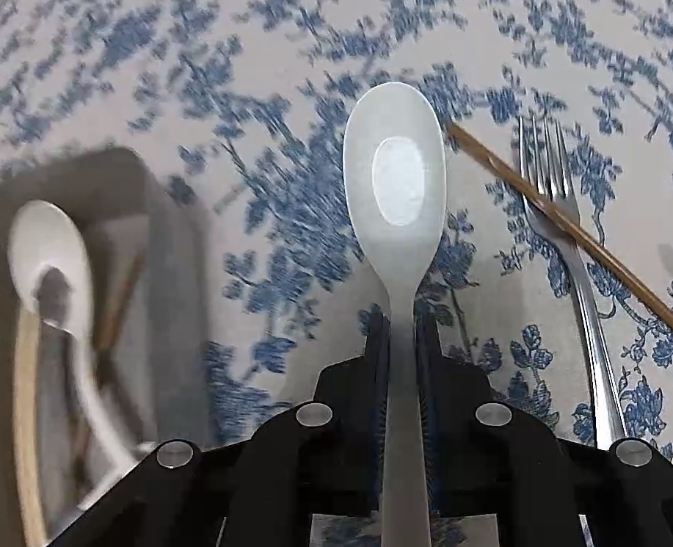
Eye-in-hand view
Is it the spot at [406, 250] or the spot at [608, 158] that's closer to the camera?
The spot at [406, 250]
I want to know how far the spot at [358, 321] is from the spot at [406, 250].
5.6 centimetres
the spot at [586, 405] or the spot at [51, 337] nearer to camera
The spot at [586, 405]
